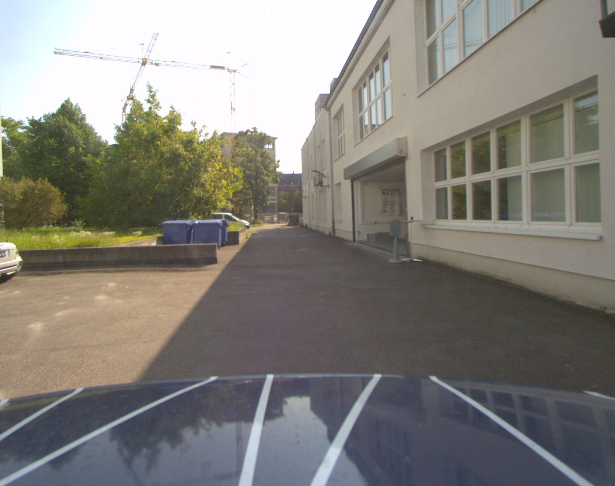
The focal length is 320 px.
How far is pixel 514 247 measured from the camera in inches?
238

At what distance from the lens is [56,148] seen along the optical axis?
26.1m

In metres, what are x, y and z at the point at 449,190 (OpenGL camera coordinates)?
(3.52, 1.35, -8.44)

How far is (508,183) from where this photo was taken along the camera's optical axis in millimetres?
6506

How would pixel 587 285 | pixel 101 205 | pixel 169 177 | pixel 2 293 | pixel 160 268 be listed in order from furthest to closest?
pixel 169 177
pixel 101 205
pixel 160 268
pixel 2 293
pixel 587 285

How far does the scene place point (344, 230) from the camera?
18.4 meters

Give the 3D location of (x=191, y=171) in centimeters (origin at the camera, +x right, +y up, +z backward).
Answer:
(-698, 424, -1783)

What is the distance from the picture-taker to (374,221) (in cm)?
1654

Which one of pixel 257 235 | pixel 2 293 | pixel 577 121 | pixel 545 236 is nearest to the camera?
pixel 577 121

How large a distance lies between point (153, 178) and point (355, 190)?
10.9 metres

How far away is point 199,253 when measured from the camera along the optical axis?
8.82 meters

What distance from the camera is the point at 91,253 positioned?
8.45 meters

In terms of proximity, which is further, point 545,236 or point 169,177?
point 169,177

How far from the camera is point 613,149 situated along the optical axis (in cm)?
430

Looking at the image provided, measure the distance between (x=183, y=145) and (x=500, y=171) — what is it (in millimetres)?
14656

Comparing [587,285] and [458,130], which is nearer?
[587,285]

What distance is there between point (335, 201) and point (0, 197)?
60.7ft

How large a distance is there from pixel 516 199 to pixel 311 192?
23.4 meters

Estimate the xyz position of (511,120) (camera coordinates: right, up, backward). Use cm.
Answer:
(353, 218, -589)

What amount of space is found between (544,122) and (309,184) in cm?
2497

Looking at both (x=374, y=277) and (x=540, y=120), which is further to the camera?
(x=374, y=277)

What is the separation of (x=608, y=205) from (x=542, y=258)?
1.29m

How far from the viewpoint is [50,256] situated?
8288 mm
